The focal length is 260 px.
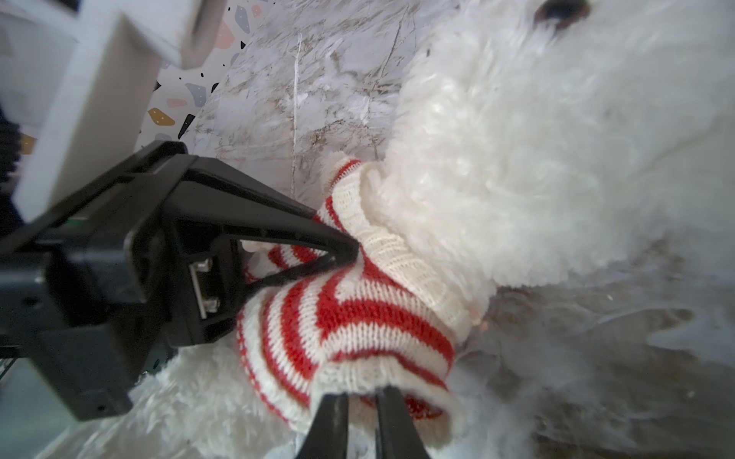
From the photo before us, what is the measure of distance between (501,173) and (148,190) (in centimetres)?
12.1

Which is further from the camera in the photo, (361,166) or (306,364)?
(361,166)

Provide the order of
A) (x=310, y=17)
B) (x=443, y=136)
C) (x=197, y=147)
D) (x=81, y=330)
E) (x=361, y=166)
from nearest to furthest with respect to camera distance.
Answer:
(x=81, y=330)
(x=443, y=136)
(x=361, y=166)
(x=310, y=17)
(x=197, y=147)

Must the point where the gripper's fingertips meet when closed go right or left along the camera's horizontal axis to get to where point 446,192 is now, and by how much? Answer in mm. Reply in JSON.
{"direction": "right", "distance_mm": 33}

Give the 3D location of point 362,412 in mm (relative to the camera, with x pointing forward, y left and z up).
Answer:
(81, 0, -54)

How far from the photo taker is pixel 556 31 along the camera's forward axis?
0.264 ft

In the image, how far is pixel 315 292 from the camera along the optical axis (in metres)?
0.101

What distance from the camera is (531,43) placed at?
84mm

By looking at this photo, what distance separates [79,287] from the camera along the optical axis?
0.069 m

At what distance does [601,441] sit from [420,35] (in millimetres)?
305

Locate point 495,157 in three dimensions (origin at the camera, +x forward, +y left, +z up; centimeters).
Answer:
(8.7, -4.5, 2.2)

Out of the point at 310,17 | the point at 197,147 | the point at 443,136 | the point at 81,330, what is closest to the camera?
the point at 81,330

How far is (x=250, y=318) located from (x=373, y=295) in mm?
57

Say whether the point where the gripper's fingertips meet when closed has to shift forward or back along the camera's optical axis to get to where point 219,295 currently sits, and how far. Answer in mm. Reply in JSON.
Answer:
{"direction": "forward", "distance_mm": 19}

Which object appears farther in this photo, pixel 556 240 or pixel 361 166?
pixel 361 166

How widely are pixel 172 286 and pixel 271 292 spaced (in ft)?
0.125

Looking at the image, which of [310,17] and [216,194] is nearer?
[216,194]

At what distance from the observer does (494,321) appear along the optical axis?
0.147m

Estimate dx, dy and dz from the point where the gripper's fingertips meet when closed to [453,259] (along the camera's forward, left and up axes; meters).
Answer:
(0.008, -0.037, 0.038)

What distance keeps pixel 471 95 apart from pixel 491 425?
147 mm

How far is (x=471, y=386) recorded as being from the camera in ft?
0.466

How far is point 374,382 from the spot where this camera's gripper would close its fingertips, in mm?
19

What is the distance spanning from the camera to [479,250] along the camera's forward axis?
0.327ft

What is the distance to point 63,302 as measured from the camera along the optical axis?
0.066 metres

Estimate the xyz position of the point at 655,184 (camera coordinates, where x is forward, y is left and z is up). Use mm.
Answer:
(68, -77, 10)

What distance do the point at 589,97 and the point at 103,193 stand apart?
0.501 feet

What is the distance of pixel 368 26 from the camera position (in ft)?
0.997
